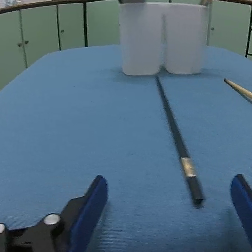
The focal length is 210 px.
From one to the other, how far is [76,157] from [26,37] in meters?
1.582

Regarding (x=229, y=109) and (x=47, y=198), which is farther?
(x=229, y=109)

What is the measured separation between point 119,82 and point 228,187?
0.749 ft

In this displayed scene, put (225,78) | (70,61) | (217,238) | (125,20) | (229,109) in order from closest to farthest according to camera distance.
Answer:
(217,238), (229,109), (125,20), (225,78), (70,61)

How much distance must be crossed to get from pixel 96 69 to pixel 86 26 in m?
1.940

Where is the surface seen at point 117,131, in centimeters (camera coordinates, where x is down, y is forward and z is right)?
(0.5, 19.7, -0.8)

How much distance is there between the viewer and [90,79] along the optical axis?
0.329 metres

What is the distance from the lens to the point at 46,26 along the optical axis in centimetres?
152.6

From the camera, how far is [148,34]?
298 millimetres

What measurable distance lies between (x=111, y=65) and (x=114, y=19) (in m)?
1.741

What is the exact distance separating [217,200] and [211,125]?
0.309ft

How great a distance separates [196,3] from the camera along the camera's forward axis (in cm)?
144.8

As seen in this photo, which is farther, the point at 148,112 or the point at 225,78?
the point at 225,78

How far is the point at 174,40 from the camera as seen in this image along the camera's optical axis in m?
0.302

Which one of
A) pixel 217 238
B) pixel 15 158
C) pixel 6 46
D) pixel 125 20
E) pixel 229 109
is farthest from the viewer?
pixel 6 46

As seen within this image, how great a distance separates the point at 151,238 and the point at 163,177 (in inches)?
1.98

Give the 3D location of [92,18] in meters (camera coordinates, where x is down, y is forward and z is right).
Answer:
(-1.120, 1.935, -0.402)

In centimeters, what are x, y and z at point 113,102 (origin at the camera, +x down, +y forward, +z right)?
(-2.9, 25.1, -1.5)

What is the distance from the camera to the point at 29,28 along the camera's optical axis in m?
1.363

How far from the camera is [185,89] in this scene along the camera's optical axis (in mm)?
273

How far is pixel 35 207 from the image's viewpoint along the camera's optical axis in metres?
0.126

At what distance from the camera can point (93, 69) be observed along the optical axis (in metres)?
0.378

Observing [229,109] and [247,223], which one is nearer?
[247,223]
